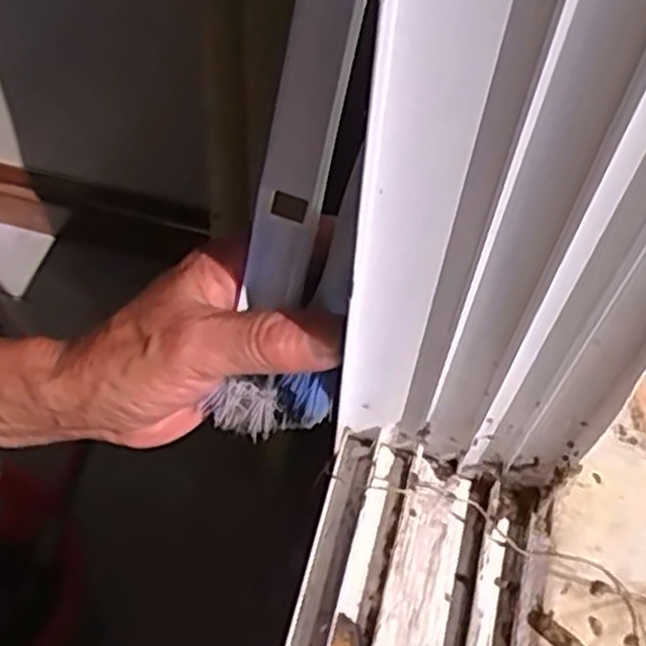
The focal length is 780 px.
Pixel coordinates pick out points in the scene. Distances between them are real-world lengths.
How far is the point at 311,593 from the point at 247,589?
1119 mm

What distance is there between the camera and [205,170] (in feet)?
4.091

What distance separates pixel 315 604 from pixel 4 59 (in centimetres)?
127.5

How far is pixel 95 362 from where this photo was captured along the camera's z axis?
0.268 metres

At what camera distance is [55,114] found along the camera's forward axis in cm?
132.0

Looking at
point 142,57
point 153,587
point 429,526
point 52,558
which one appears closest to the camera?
point 429,526

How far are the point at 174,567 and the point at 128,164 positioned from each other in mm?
681

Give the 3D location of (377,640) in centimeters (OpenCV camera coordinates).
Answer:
(1.8, 10.4, 26.0)

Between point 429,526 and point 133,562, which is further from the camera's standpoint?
point 133,562

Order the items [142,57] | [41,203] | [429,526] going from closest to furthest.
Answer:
1. [429,526]
2. [142,57]
3. [41,203]

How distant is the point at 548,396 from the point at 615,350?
0.119ft

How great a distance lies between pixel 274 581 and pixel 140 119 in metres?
0.803

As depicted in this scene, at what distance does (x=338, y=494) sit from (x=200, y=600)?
1.105 m

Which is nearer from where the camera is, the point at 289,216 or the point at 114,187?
the point at 289,216

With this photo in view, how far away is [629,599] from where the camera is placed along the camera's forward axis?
0.278 metres

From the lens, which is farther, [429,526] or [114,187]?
[114,187]

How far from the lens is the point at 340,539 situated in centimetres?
28.1

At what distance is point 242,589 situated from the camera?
4.346 ft

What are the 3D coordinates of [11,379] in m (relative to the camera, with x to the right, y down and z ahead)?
(-0.113, 0.020, 0.285)

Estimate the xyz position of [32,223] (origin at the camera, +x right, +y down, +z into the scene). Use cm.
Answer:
(-55.8, -19.2, 149.9)

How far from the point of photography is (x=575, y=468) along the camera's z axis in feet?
0.811

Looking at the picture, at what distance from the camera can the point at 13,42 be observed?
4.148ft

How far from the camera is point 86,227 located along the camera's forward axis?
1435mm
